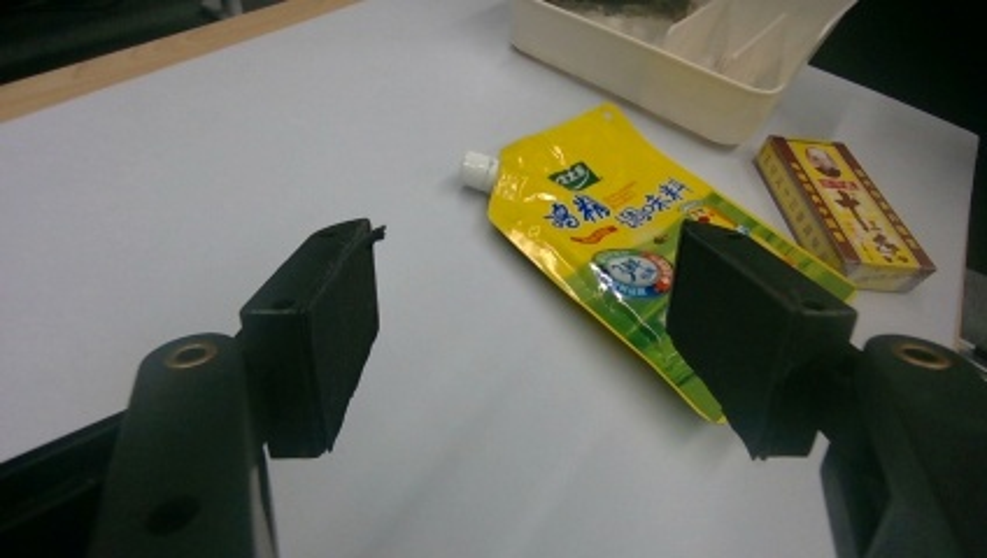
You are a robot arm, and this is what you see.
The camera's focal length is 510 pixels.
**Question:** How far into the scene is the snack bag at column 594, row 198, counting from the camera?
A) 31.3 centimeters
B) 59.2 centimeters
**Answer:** A) 31.3 centimeters

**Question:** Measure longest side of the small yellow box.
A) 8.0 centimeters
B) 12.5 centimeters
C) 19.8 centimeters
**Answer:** B) 12.5 centimeters

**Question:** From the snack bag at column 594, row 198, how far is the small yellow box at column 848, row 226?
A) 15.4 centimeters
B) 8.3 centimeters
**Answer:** A) 15.4 centimeters

